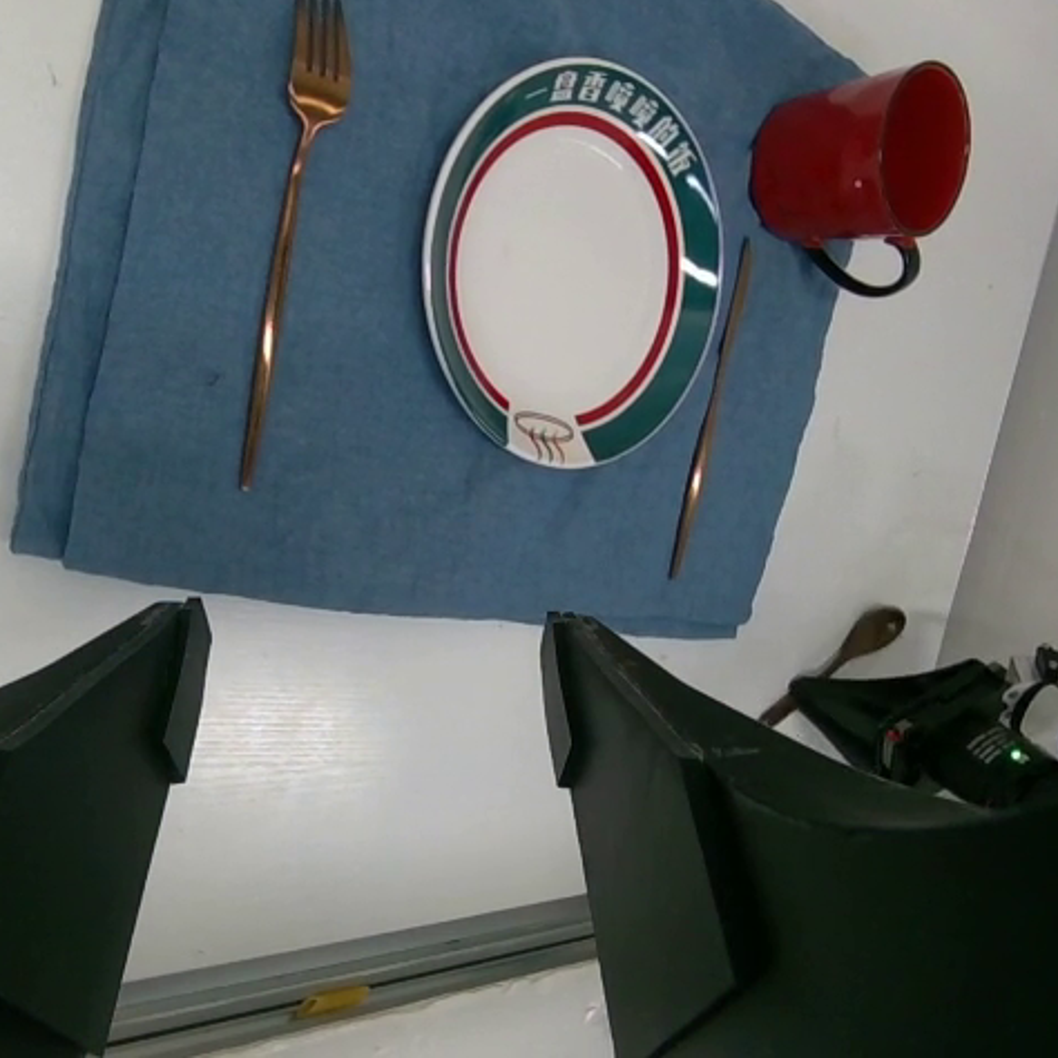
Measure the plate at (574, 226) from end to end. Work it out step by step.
Real size ≈ 19.9 cm
Edge pixels: (573, 59), (573, 467)
Apparent size = 467 − 59 = 408 px
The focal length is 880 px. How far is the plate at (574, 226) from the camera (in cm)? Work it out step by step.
Depth = focal length × real size / apparent size = 880 × 19.9 / 408 = 42.9 cm
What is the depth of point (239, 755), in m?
0.423
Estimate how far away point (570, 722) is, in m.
0.136
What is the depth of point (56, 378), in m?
0.339
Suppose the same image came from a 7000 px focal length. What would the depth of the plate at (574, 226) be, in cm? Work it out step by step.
Depth = focal length × real size / apparent size = 7000 × 19.9 / 408 = 341.4 cm
